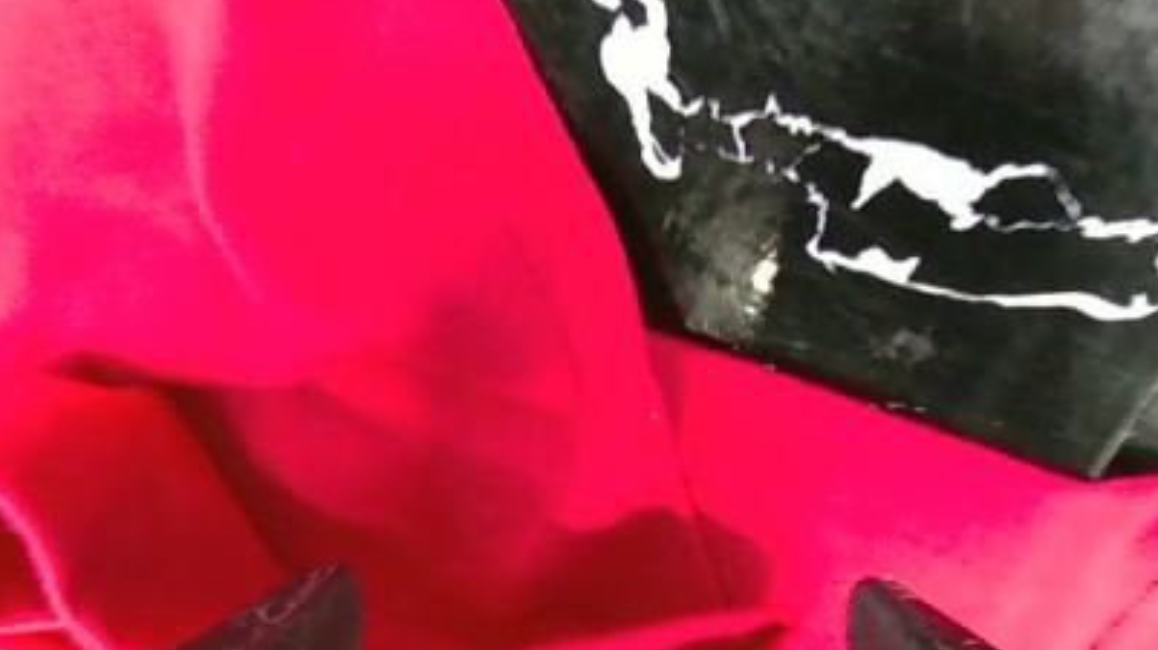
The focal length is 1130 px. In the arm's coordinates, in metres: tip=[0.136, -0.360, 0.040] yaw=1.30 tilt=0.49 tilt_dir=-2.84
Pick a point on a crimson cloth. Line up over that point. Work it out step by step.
Crimson cloth: pixel (131, 140)
Where the gripper would land: (646, 522)
Offset right in the image ≈ -0.074 m
Offset up in the image ≈ 0.052 m
Image right, in the arm's axes = (cos(yaw), sin(yaw)) = (cos(1.30), sin(1.30)) = (0.267, 0.964)
Image up, in the arm's axes = (-sin(yaw), cos(yaw)) = (-0.964, 0.267)
Move = offset right × image right + offset up × image up = -0.074 × (0.267, 0.964) + 0.052 × (-0.964, 0.267) = (-0.070, -0.057) m
Target = tip + move = (0.136, -0.360) + (-0.070, -0.057) = (0.066, -0.417) m
Length of the move = √((-0.070)² + (-0.057)²) = 0.090 m
Already lined up (within 0.02 m)? 0.090 ≥ 0.02, so no
